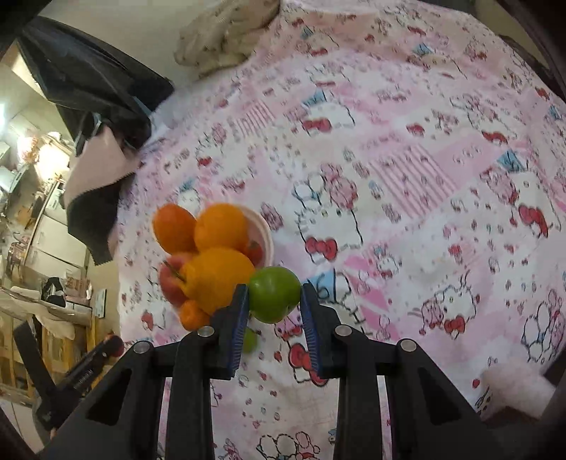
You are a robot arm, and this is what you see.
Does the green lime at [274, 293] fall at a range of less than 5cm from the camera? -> nope
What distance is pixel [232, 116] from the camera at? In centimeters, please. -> 49.0cm
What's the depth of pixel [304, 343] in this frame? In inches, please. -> 8.8in
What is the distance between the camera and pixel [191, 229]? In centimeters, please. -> 30.8cm
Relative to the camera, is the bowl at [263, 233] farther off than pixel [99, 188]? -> nope
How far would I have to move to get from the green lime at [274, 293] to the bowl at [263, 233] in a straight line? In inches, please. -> 7.4in
